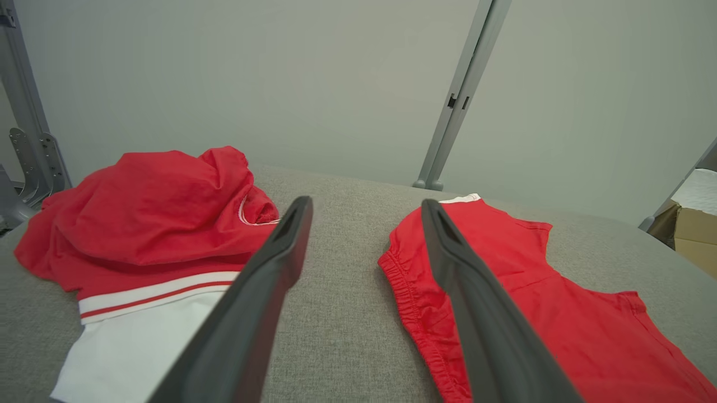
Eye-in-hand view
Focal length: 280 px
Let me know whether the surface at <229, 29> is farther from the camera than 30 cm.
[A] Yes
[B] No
[A]

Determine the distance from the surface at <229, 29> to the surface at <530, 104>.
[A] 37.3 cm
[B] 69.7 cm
[B]

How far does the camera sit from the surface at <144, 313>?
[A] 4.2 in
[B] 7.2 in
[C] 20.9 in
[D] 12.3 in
[B]

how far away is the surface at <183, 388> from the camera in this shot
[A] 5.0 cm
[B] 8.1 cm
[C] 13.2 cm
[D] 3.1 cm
[A]

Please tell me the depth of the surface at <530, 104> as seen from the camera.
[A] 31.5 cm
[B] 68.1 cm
[B]

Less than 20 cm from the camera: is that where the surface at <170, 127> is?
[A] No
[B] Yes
[A]

